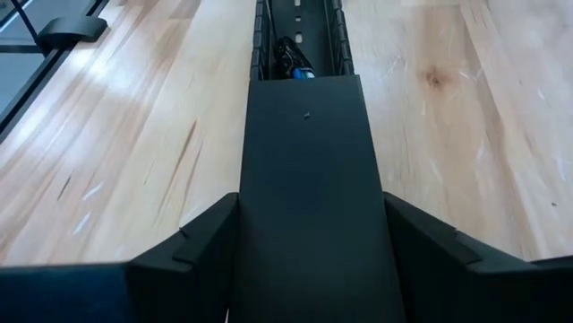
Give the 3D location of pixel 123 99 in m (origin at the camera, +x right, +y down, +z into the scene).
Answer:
(-0.114, -0.044, 0.205)

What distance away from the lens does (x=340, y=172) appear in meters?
0.10

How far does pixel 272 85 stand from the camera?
0.13 metres

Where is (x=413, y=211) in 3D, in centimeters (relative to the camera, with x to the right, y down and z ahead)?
(4.0, 1.5, 9.0)

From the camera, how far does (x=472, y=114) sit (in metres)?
0.17

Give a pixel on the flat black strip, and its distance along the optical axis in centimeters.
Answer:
[304,135], 11.5 centimeters

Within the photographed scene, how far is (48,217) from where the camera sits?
159 millimetres

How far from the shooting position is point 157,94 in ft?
0.67

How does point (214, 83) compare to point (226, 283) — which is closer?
point (226, 283)

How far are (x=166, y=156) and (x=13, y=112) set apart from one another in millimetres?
133

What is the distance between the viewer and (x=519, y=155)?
6.10 inches

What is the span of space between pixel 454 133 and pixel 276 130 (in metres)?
0.11

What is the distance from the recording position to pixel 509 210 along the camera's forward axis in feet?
0.46

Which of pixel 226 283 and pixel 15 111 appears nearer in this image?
pixel 226 283

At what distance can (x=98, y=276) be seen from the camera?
3.6 cm

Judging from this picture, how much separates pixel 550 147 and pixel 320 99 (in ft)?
0.43

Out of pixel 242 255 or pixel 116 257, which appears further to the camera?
pixel 116 257

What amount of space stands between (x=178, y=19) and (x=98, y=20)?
0.07 metres
